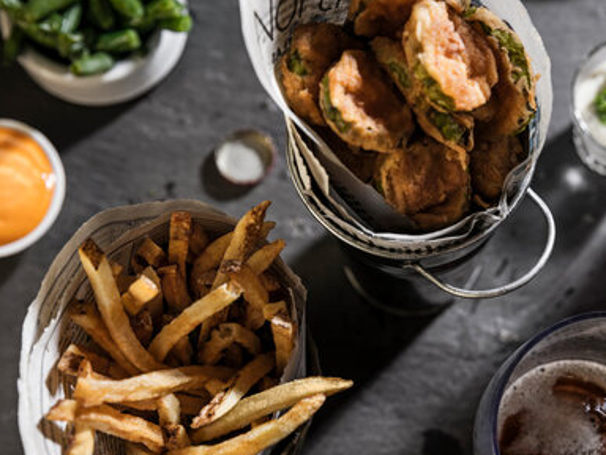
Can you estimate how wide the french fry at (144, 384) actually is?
0.008 metres.
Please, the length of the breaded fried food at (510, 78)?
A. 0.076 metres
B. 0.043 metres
B
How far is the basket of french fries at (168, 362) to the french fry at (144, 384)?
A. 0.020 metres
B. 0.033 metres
B
